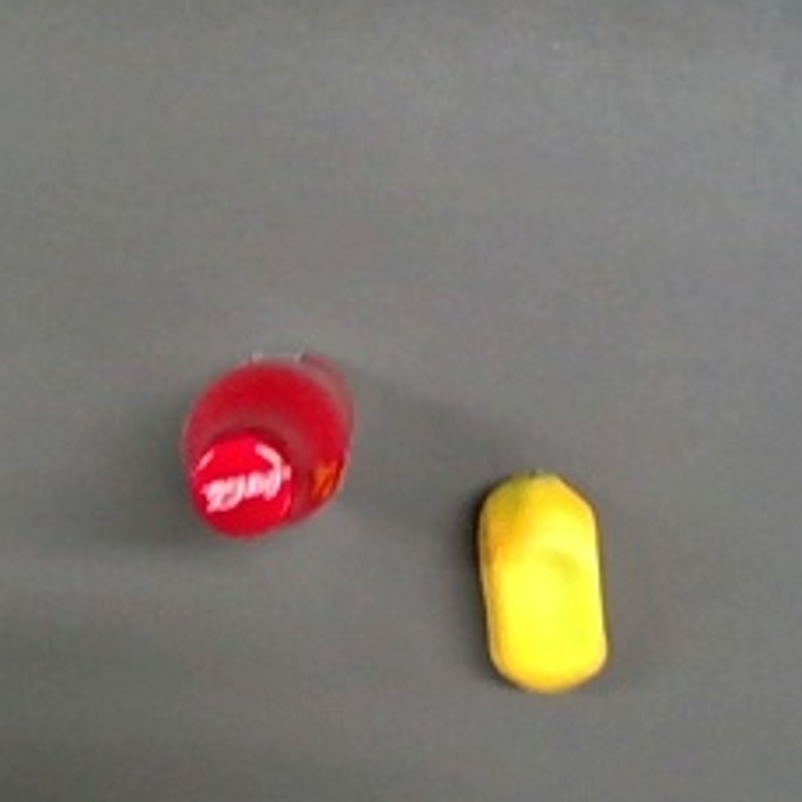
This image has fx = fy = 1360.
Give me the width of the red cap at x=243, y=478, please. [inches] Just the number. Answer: 1.0
